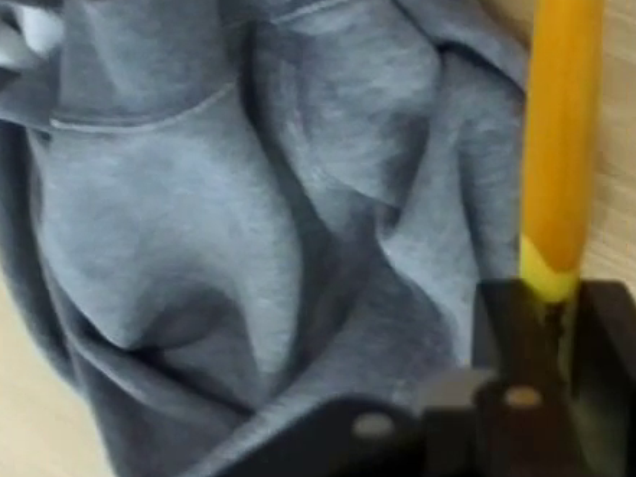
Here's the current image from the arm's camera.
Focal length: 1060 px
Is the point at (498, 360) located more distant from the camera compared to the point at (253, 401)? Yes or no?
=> no
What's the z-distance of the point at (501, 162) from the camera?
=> 0.354 meters
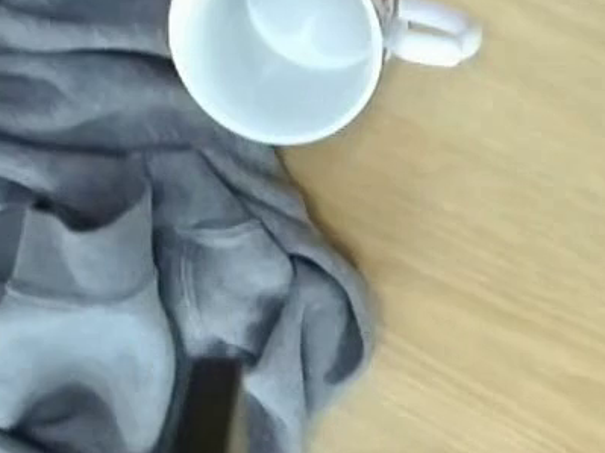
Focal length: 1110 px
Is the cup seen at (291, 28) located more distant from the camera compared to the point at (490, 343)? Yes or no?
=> no
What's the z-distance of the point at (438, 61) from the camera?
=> 0.465 meters
